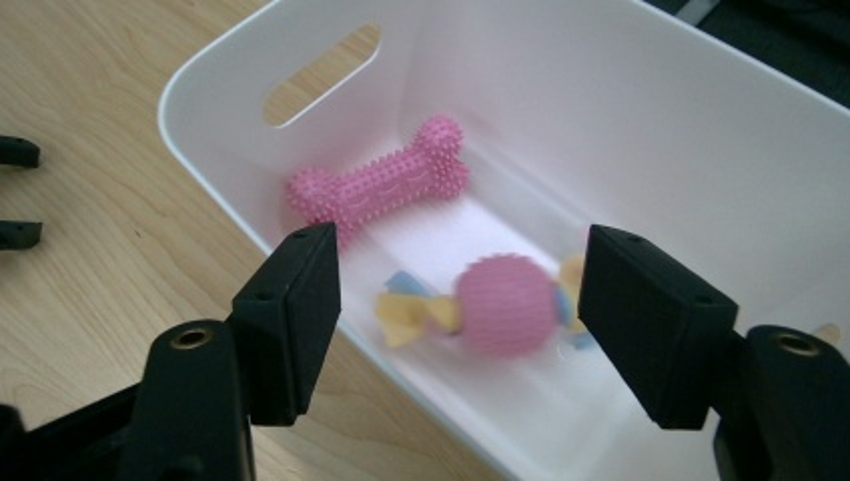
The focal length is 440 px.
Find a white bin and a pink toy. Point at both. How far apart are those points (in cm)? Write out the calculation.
White bin: pixel (638, 133), depth ≈ 22.9 cm
Pink toy: pixel (419, 173), depth ≈ 27.5 cm
Offset across the image ≈ 11.6 cm
Depth offset = 27.5 − 22.9 = 4.6 cm
Distance = √(offset across the image² + depth offset²) = √(11.6² + 4.6²) = 12.5 cm
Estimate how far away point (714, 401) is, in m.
0.072
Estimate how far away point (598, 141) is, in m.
0.250
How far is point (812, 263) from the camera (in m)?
0.194
